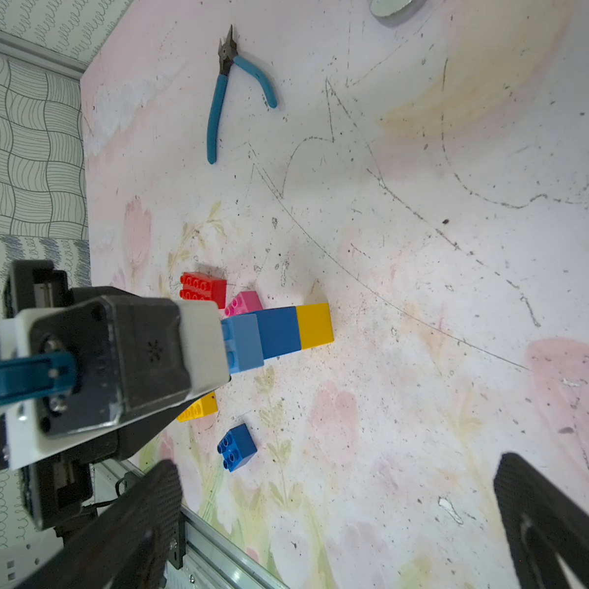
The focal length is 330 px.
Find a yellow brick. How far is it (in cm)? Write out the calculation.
Location: (313, 315)
Edges: (312, 305), (318, 345)
Size in pixels = √((318 − 312)² + (345 − 305)²) = 40 px
Real size ≈ 3.1 cm
Distance from the camera = focal length × real size / size in pixels = 330 × 3.1 / 40 = 25.6 cm
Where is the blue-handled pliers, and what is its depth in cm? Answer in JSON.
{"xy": [228, 47], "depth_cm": 34.2}
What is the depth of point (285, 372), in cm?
31.7
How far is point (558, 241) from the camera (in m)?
0.177
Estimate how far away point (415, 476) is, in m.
0.235
